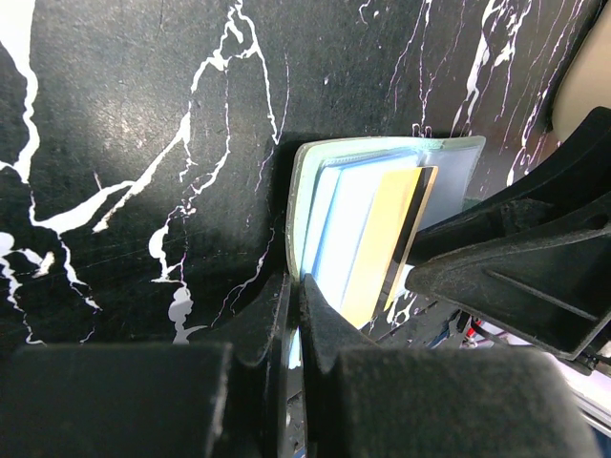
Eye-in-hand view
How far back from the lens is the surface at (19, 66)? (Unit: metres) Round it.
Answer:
0.07
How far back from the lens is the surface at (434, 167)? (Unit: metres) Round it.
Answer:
0.18
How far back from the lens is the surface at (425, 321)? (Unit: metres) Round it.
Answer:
0.33
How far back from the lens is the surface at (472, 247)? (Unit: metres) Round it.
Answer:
0.17
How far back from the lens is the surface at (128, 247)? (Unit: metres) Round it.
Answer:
0.10
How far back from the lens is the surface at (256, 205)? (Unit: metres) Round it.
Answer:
0.12
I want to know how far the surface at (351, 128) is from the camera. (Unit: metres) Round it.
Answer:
0.14
